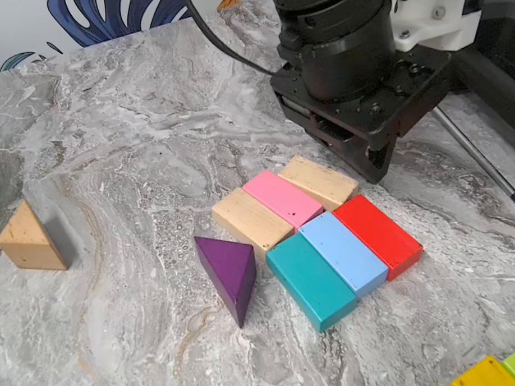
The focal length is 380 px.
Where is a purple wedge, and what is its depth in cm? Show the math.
Position in the image: (230, 269)
Endpoints: (213, 284), (255, 261)
Apparent size = sqrt((255 - 213)^2 + (284 - 261)^2) = 48 px
True size: about 2.9 cm
Distance from the camera = focal length * true size / apparent size = 380 * 2.9 / 48 = 23.0 cm
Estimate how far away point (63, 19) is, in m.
0.529
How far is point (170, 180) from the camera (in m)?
0.329
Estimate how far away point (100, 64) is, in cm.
47.5
